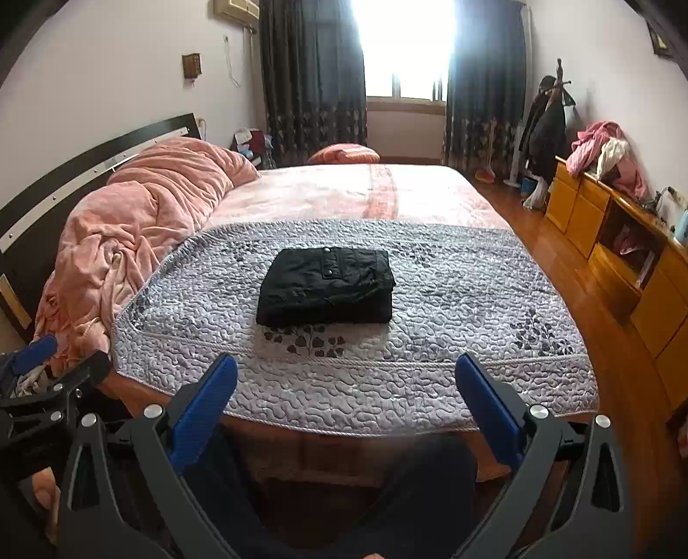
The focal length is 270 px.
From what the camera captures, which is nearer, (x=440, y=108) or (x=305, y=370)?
(x=305, y=370)

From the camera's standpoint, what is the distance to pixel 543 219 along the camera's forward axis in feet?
7.098

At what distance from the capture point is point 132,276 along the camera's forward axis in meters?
0.632

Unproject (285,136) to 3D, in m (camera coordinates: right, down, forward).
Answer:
(-0.781, -1.892, 3.085)

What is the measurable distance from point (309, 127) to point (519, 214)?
2.717 m

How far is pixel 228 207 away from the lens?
1261 millimetres

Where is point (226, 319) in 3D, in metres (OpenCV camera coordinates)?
(-0.311, 0.106, 0.648)

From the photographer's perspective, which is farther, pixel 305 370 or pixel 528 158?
pixel 528 158

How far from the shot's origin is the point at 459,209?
1.109 meters

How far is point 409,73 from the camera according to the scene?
2.589m

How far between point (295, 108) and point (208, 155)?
2160mm

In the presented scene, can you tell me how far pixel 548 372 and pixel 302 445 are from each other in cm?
57.4

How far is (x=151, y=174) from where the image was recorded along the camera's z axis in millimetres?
891

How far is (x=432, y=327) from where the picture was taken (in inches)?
23.50

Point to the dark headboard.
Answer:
(84, 158)

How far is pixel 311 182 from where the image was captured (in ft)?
4.800

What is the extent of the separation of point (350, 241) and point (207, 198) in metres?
0.808

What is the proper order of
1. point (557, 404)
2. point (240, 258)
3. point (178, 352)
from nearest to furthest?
point (557, 404) → point (178, 352) → point (240, 258)
